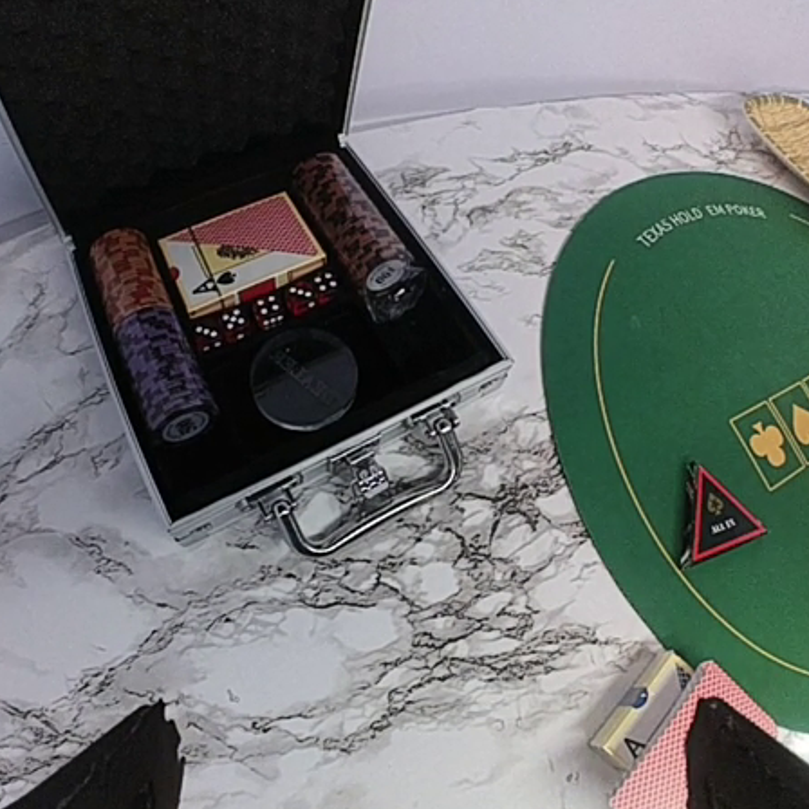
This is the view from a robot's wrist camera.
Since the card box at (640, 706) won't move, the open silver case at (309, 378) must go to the right in the image to meet it.
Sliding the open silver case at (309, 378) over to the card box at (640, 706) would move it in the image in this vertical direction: down.
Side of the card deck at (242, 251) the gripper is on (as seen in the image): right
